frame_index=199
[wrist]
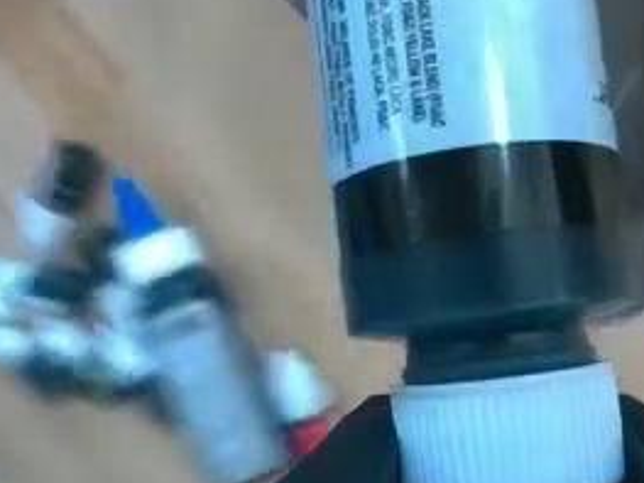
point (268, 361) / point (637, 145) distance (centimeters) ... 15.9
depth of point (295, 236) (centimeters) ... 29.8
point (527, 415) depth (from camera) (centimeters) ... 8.2
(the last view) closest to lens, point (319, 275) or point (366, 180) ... point (366, 180)
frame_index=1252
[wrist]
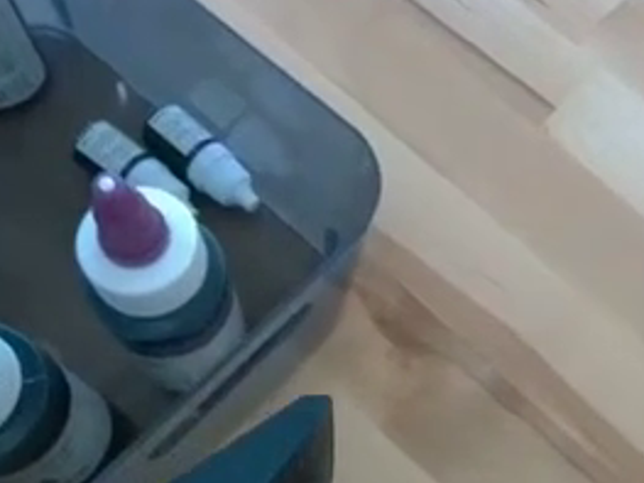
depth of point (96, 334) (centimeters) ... 28.4
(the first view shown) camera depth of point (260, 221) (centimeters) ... 30.5
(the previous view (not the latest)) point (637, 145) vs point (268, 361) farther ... point (268, 361)
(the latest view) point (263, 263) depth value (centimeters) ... 29.4
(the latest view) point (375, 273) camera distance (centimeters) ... 29.3
